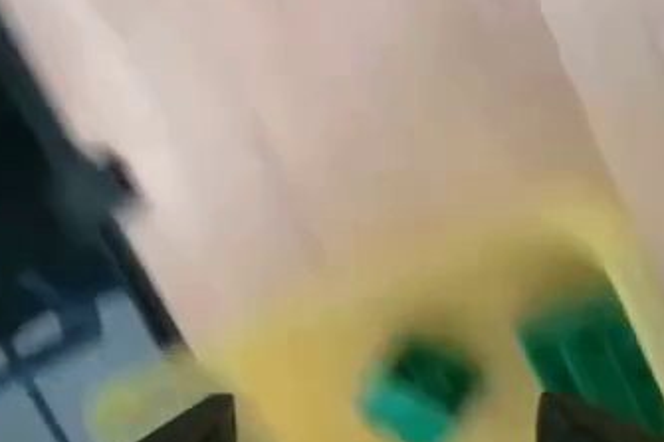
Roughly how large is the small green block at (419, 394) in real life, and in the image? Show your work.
Real span ≈ 3.5 cm
Opposite edges: (395, 435), (447, 348)
Span in the image = √((447 − 395)² + (435 − 348)²) = 101 px
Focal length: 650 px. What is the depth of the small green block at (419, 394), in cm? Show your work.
Distance from the camera = focal length × real span ÷ span in the image = 650 × 3.5 ÷ 101 = 22.5 cm
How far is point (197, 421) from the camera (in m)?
0.09
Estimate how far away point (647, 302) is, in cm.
16.7
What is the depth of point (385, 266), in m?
0.22
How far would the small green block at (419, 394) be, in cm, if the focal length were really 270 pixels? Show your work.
Distance from the camera = focal length × real span ÷ span in the image = 270 × 3.5 ÷ 101 = 9.4 cm
